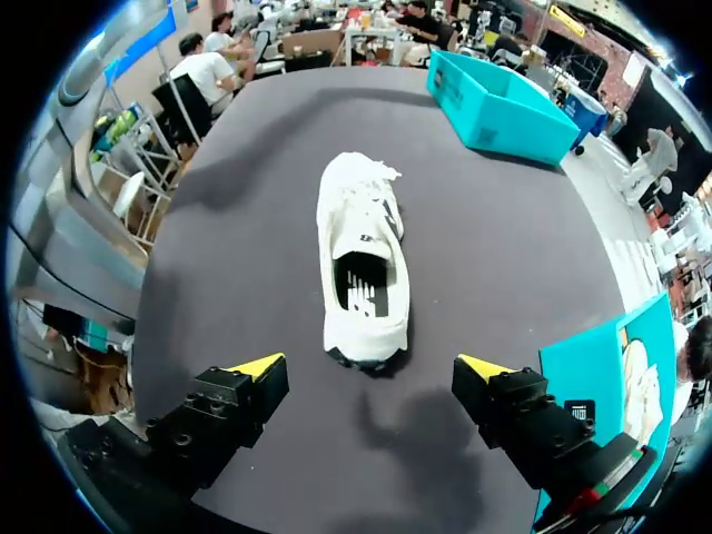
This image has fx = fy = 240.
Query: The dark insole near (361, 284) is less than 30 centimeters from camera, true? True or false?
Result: true
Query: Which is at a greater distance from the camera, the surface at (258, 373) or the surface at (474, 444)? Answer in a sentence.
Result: The surface at (474, 444) is further.
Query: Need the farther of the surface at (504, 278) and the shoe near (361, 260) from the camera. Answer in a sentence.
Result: The surface at (504, 278) sits farther back.
